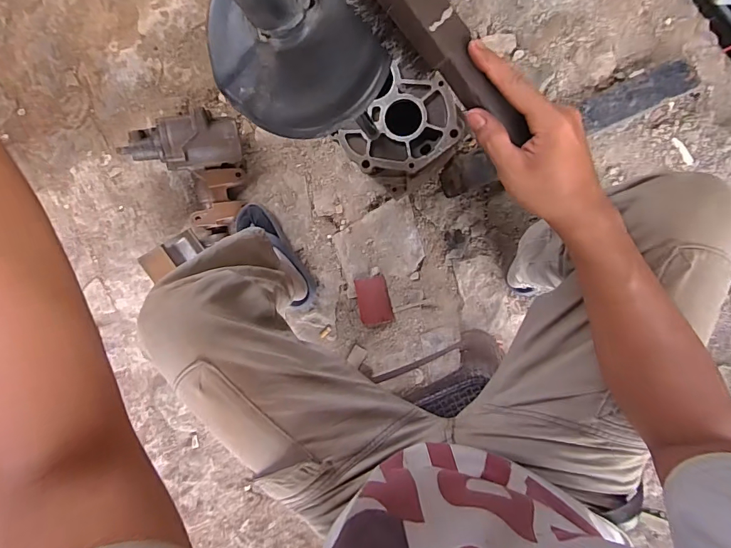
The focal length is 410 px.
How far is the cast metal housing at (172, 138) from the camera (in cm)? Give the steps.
Endpoints: (117, 149), (239, 134)
Actual size: about 26.6 cm
Size in pixels = sqrt((239 - 117)^2 + (149 - 134)^2) = 123 px
Distance = focal length * actual size / size in pixels = 410 * 26.6 / 123 = 88.7 cm
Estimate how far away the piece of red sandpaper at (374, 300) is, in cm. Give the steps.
Endpoints: (367, 277), (380, 325)
Actual size: about 11.2 cm
Size in pixels = sqrt((380 - 367)^2 + (325 - 277)^2) = 50 px
Distance = focal length * actual size / size in pixels = 410 * 11.2 / 50 = 91.8 cm
